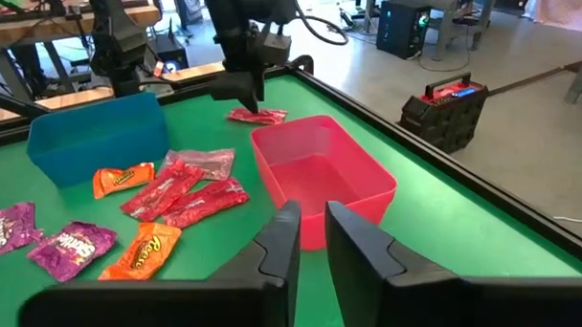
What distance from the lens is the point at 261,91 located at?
56.9cm

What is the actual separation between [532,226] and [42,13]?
194.8 centimetres

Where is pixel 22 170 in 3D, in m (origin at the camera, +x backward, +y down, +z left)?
(-0.483, 0.011, 0.424)

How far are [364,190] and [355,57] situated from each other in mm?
2964

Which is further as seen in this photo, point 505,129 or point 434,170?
point 505,129

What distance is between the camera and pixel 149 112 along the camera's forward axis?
559 mm

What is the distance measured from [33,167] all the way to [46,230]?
17.0cm

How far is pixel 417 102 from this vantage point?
1.57 metres

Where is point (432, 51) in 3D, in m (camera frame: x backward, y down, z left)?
(-3.193, -1.156, -1.452)

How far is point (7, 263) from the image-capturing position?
1.136 ft

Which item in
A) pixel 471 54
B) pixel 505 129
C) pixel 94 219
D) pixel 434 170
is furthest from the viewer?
pixel 471 54

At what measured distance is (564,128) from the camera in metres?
2.07

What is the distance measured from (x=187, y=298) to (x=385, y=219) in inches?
15.03

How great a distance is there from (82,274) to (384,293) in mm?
377

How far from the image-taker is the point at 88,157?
1.426 ft

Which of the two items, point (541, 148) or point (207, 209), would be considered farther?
point (541, 148)

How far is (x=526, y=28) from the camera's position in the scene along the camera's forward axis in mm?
3760

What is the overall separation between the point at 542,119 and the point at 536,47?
1.59 metres

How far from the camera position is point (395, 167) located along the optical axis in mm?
469

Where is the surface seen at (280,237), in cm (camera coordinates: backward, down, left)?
(-7.5, 1.8, 0.2)

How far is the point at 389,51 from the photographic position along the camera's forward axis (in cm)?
316.8

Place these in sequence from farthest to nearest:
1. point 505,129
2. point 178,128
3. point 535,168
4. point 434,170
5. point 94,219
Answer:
point 505,129 > point 535,168 > point 178,128 > point 434,170 > point 94,219

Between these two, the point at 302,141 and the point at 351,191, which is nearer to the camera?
the point at 351,191
